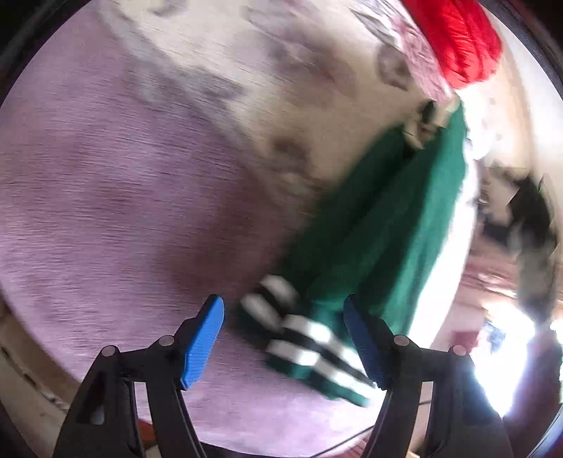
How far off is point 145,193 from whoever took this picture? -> 10.8 centimetres
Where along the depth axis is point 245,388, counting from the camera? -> 16.3 centimetres
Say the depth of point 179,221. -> 12.2 centimetres
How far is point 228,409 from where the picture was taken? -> 15.8 centimetres
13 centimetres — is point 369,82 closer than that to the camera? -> No
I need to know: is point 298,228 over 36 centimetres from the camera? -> No
